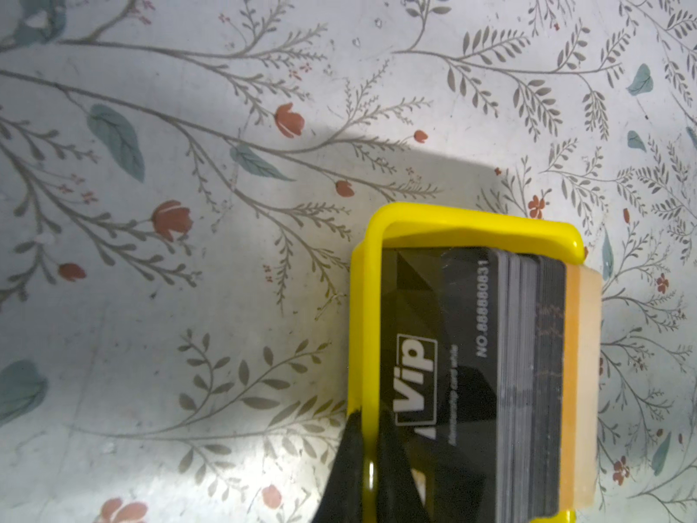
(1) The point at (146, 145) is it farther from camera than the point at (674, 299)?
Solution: no
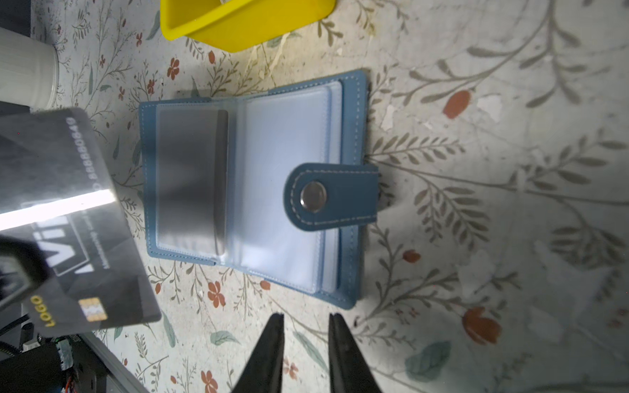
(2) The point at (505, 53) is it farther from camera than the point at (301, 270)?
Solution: no
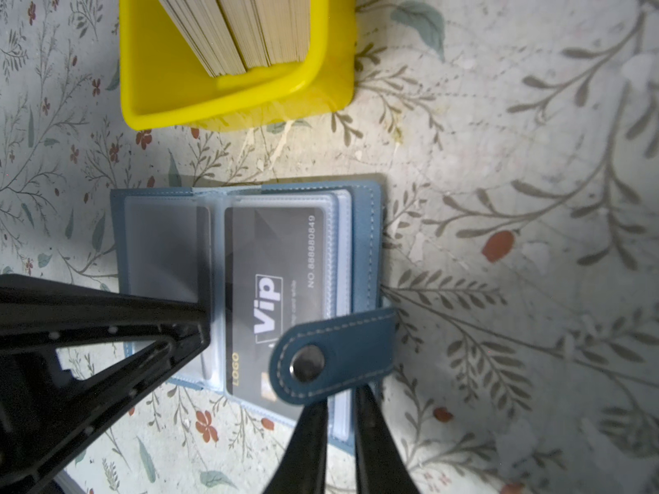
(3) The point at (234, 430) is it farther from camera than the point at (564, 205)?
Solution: yes
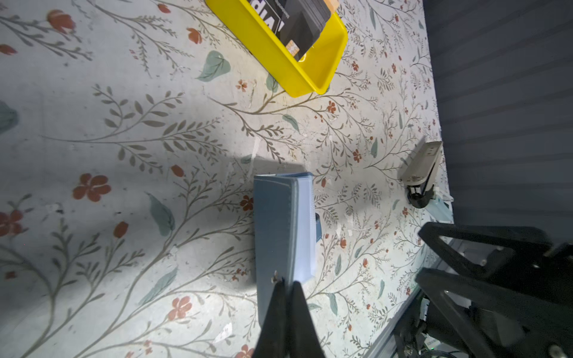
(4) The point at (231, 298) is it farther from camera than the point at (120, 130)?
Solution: yes
